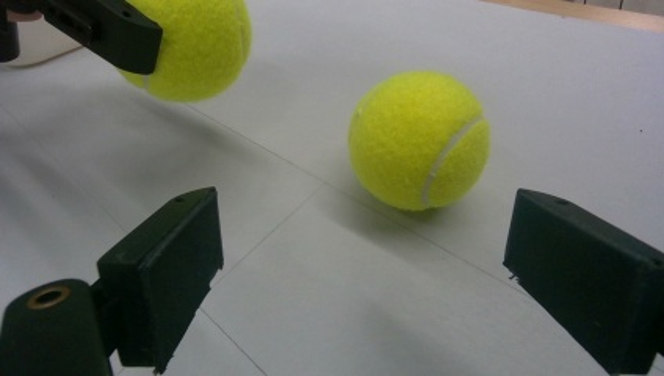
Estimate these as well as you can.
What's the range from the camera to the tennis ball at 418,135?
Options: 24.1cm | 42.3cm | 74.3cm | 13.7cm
13.7cm
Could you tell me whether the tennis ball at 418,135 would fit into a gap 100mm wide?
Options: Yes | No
Yes
